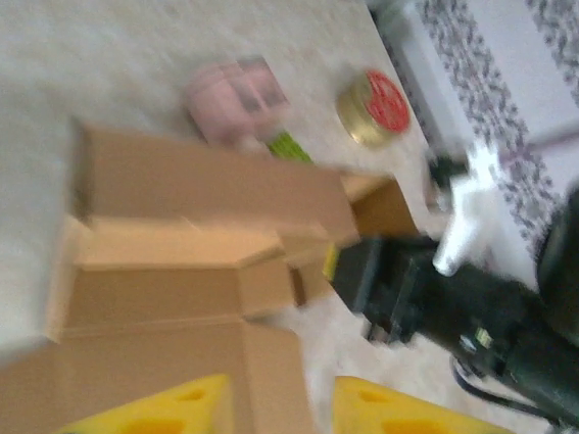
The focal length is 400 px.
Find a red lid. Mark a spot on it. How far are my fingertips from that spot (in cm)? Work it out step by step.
Where the fingertips would meet: at (282, 395), depth: about 9.4 cm
Red lid: at (386, 106), depth: about 51.3 cm
Forward = object depth - fingertip depth = 51.3 - 9.4 = 41.9 cm
Right of the fingertips: about 13.7 cm
Down from the fingertips: about -21.6 cm
Total distance = sqrt(forward^2 + right^2 + down^2) = sqrt(41.9^2 + 13.7^2 + (-21.6)^2) = 49.1 cm
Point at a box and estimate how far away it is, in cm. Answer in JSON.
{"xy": [71, 380], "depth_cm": 26.7}
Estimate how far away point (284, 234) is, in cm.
21.9
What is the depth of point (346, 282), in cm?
28.2
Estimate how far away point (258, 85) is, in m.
0.372
